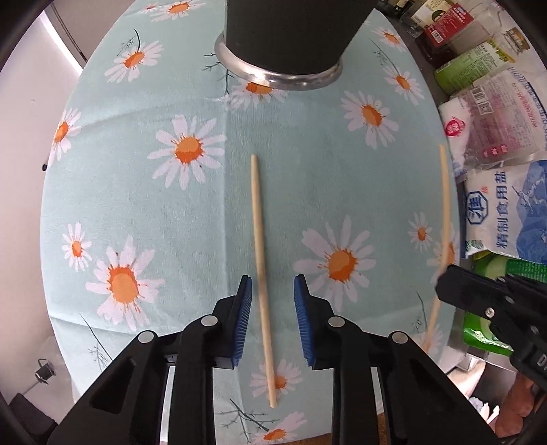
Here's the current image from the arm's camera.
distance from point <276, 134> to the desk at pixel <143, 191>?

4 in

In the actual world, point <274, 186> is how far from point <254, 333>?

4 in

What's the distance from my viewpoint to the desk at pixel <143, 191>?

5 in

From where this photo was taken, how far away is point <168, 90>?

5 in

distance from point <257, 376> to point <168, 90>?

9 in

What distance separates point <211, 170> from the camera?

5 in

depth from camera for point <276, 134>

5 in

